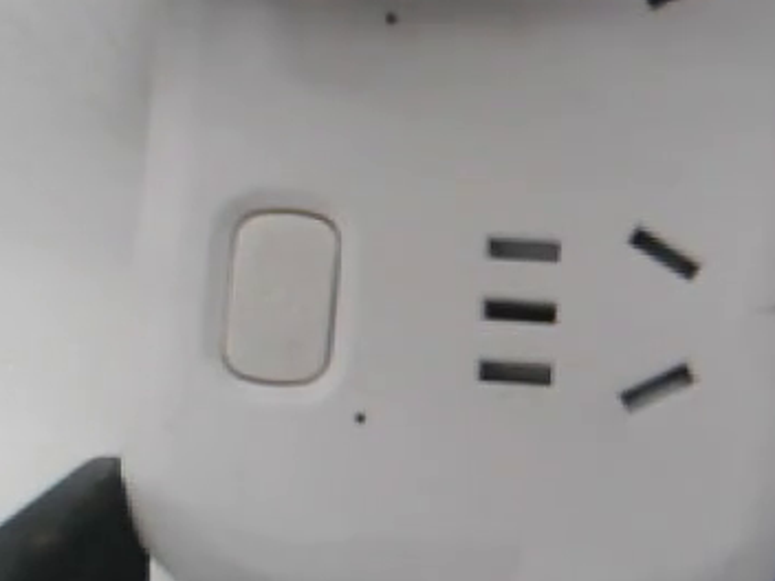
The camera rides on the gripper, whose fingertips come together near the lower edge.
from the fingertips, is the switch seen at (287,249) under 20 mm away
No.

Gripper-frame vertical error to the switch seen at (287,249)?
Up: 36 mm.

